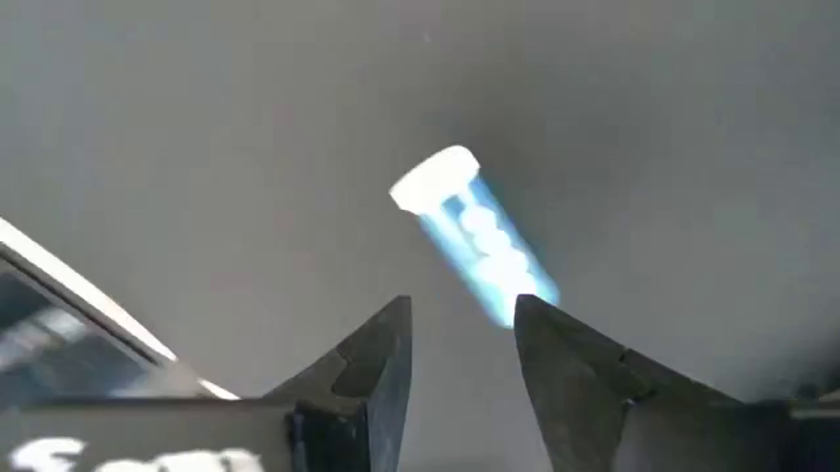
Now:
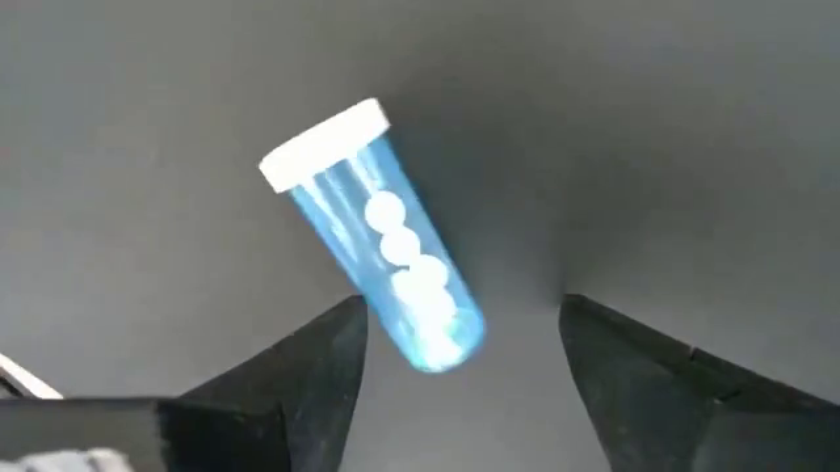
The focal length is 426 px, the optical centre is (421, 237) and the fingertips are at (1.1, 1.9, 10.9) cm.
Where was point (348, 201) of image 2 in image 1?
[453, 216]
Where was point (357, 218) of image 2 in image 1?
[457, 225]
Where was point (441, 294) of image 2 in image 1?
[523, 274]
